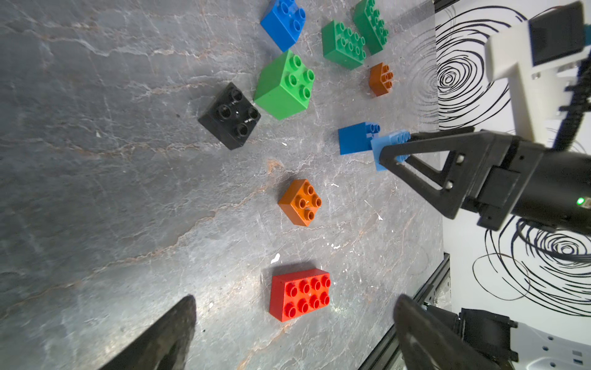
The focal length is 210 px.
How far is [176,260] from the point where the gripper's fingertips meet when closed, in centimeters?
9.1

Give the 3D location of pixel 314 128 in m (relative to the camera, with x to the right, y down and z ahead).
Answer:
(0.024, -0.063, 0.239)

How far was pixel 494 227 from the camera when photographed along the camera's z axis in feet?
0.526

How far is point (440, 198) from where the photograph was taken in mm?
176

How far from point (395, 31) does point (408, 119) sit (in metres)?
0.162

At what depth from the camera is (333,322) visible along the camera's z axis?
0.843 feet

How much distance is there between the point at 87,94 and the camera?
0.368 feet

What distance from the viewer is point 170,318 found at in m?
0.078

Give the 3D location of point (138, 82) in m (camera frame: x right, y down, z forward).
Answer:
(-0.096, -0.061, 0.128)

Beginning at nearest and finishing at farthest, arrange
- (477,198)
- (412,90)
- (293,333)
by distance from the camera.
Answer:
(477,198) < (293,333) < (412,90)

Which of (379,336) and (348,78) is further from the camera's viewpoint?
(379,336)

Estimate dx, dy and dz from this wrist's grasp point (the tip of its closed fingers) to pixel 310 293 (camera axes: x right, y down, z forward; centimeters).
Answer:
(1.6, 4.6, 10.5)

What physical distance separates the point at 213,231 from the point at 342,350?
0.236 m

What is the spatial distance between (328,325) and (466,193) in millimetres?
198

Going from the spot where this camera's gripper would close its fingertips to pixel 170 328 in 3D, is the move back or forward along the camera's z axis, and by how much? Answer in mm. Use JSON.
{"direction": "back", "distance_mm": 20}

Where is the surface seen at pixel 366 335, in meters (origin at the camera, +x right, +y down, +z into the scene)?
(0.109, 0.207, 0.308)

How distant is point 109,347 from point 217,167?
0.117 metres

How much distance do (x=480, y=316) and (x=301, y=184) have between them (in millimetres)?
441

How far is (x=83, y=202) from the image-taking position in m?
0.110

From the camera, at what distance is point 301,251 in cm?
22.1

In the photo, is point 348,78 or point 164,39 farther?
point 348,78

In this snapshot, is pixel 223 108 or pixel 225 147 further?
pixel 225 147

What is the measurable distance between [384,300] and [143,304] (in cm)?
35.6

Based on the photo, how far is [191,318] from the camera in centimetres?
9.2

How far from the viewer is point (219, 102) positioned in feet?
0.465

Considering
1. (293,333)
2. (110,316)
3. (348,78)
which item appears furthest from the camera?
(348,78)

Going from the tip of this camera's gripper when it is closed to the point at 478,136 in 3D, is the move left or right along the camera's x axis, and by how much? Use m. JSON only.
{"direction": "right", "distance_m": 0.138}
